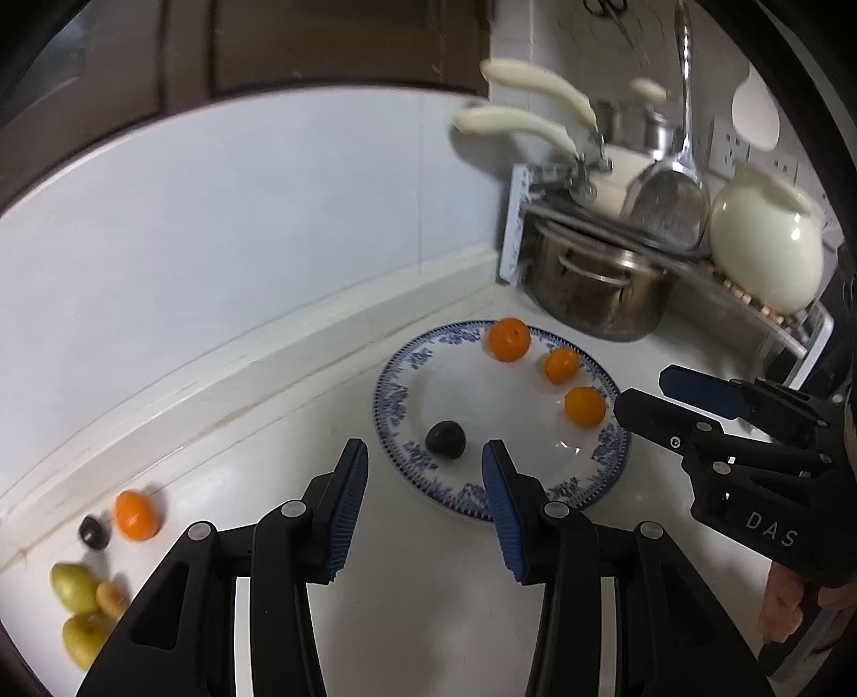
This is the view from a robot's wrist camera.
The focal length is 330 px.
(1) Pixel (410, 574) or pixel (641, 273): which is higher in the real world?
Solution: Pixel (641, 273)
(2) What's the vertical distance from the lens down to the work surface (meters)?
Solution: 0.204 m
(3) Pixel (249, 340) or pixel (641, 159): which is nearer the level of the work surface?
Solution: Pixel (249, 340)
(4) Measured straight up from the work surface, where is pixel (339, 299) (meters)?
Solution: 0.054 m
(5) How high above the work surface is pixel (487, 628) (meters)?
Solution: 0.000 m
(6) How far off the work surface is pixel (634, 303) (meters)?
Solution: 0.058 m
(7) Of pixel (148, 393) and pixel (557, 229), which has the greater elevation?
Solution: Pixel (557, 229)
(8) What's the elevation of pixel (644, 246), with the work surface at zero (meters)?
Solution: 0.123 m
